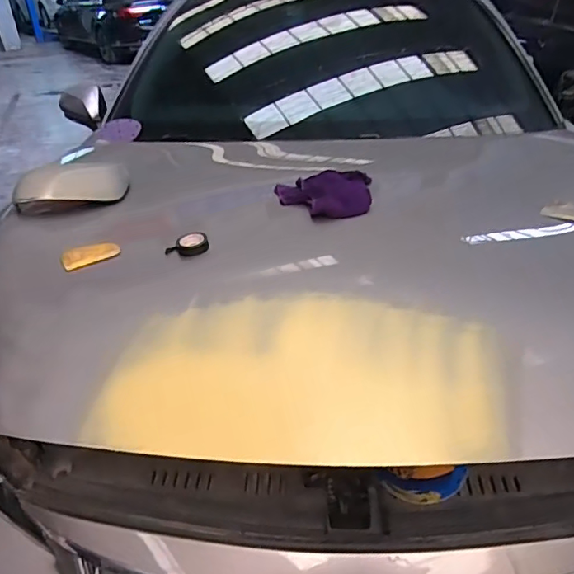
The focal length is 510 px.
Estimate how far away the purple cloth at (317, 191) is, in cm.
103.1
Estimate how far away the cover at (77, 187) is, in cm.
111.4
